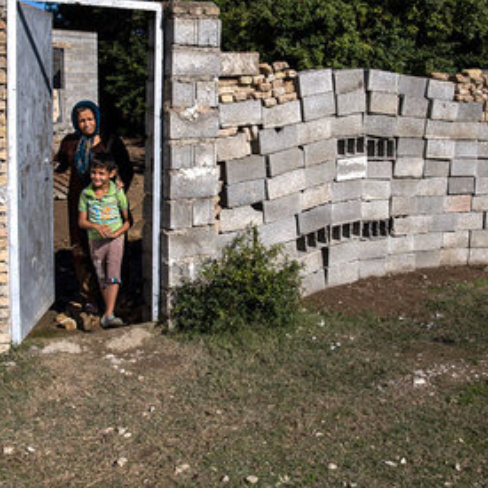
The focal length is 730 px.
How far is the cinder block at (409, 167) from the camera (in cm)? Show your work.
Edge pixels: (394, 167), (424, 168)
Real size ≈ 32.4 cm
Apparent size = √((424 − 394)² + (168 − 167)²) = 30 px
Depth = focal length × real size ÷ apparent size = 730 × 32.4 ÷ 30 = 788.4 cm
